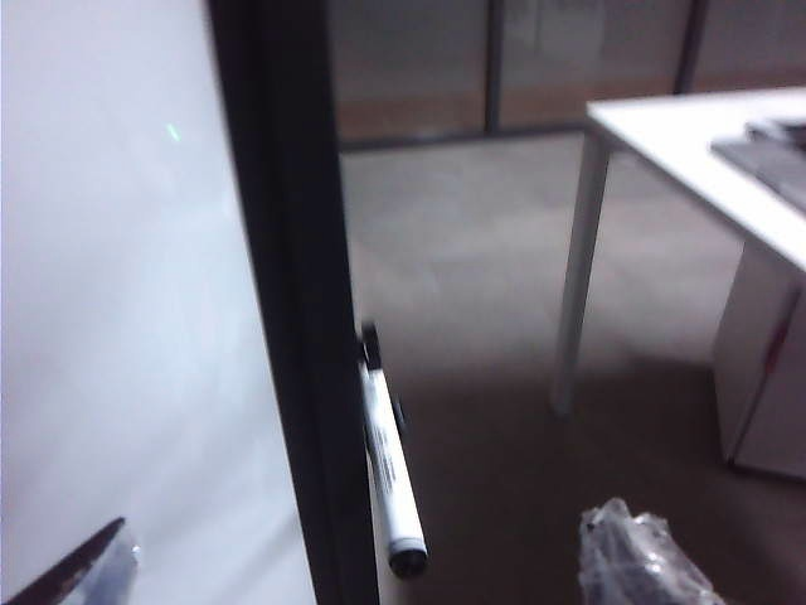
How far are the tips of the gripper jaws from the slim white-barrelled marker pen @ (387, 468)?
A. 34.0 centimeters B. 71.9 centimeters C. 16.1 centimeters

C. 16.1 centimeters

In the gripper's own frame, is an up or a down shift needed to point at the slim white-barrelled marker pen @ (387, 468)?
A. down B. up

A. down

